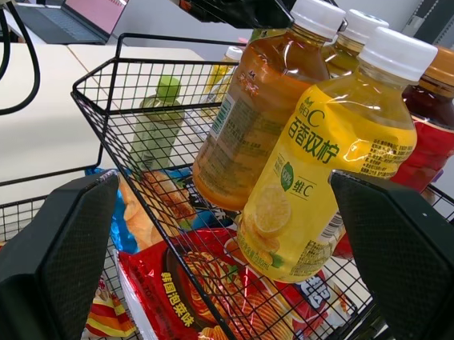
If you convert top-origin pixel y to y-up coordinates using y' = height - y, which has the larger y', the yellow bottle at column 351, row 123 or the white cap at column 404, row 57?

The white cap

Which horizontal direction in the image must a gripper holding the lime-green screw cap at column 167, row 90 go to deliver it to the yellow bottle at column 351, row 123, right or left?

Right

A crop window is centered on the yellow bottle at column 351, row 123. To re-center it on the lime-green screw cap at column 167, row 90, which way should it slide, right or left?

Left

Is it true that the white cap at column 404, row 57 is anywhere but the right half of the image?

No

